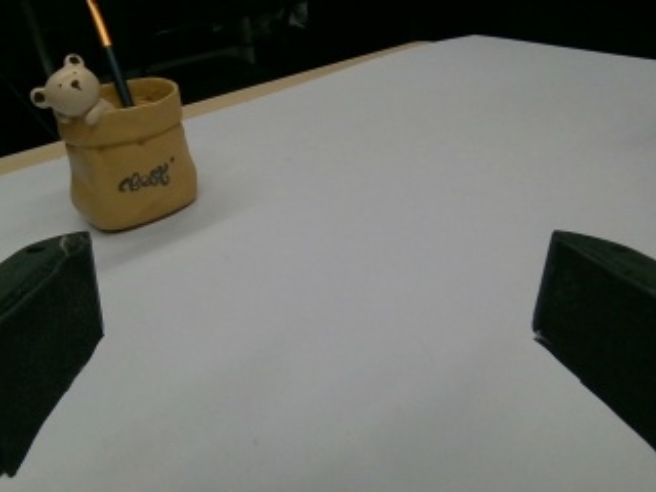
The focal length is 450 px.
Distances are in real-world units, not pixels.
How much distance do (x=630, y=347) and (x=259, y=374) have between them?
14.5 centimetres

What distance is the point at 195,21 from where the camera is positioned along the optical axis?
1.095m

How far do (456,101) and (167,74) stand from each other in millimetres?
1167

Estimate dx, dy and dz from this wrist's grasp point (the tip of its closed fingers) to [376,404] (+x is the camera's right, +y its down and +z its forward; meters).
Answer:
(0.019, 0.061, 0.068)

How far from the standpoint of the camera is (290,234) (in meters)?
0.275

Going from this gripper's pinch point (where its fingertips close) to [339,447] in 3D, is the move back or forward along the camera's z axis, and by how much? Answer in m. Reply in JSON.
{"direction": "forward", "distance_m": 0.053}

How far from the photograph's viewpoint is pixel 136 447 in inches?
6.40

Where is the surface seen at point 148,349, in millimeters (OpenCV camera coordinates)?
(-84, 49, 201)

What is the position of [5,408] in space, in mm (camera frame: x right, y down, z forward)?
(-46, 23, 59)

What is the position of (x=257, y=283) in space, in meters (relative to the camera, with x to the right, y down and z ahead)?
(-0.039, 0.020, 0.238)

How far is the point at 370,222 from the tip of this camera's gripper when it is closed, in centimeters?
17.5

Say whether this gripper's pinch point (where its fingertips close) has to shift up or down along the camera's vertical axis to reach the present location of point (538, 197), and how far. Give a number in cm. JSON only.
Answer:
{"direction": "up", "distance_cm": 3.4}

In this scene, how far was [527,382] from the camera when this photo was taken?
0.189 m

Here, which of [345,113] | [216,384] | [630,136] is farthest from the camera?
[345,113]

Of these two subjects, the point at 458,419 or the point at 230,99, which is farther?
the point at 230,99

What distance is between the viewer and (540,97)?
17.91 inches

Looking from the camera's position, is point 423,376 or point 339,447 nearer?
point 339,447

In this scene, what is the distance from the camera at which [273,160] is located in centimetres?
35.8

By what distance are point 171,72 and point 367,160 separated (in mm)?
1237

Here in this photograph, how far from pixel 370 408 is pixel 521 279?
113mm

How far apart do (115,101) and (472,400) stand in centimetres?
28.3

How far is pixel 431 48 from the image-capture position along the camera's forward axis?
62.2cm

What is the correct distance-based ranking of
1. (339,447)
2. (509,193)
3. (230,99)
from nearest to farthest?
(339,447) < (509,193) < (230,99)

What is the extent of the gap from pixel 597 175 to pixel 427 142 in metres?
0.123

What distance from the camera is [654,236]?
26.8 cm

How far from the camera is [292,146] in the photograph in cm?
37.9

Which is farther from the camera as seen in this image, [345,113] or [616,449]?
[345,113]
